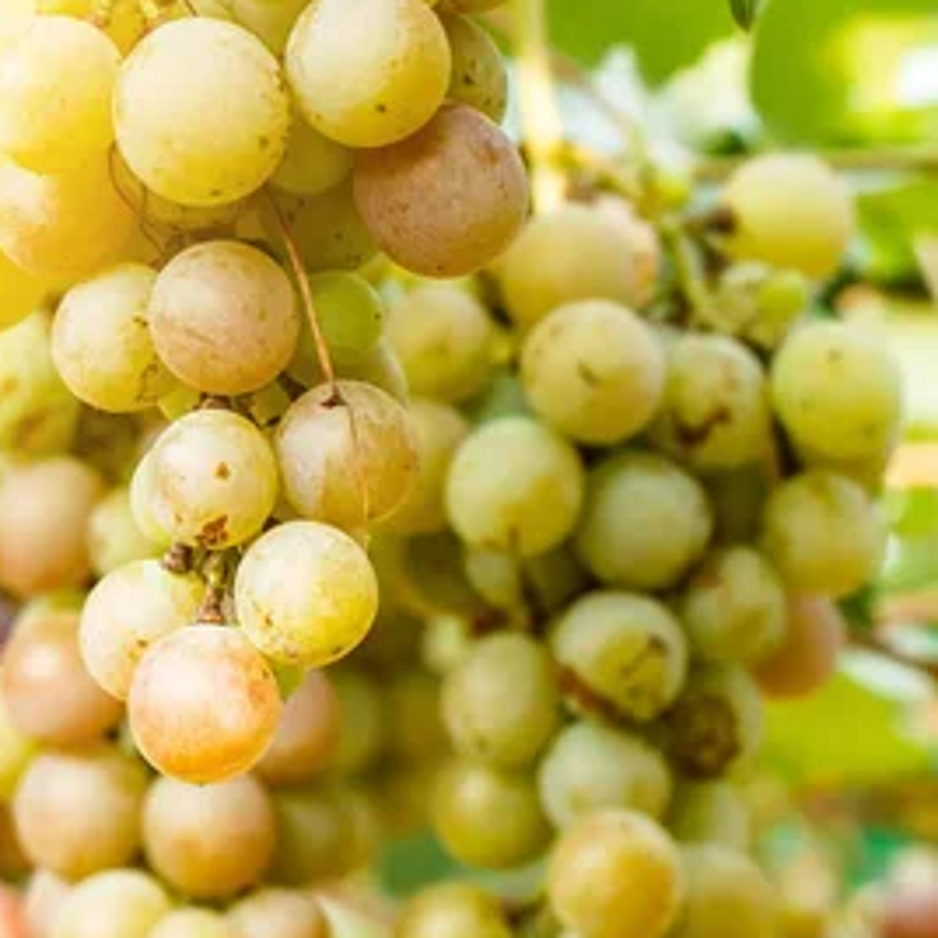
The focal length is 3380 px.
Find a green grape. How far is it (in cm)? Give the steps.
Location: (201, 113)
Edge pixels: (183, 19), (218, 204)
Apparent span = √((218 − 183)² + (204 − 19)²) = 188 px
Actual span ≈ 1.7 cm
Depth = focal length × actual span ÷ apparent span = 3380 × 1.7 ÷ 188 = 30.6 cm
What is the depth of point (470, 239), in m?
0.33
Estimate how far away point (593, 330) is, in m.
0.44
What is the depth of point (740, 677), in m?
0.46
